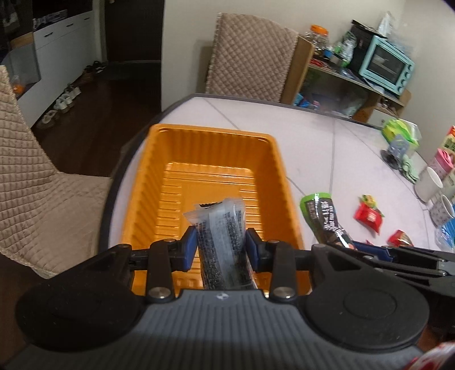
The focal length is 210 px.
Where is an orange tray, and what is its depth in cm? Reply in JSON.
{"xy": [188, 166], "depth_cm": 38.0}
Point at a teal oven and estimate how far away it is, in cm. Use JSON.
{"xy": [386, 66], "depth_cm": 91.2}
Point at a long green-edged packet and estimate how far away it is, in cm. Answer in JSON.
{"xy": [316, 207], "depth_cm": 18.4}
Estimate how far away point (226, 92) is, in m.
1.140
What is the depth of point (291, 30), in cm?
87.9
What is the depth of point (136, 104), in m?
1.775
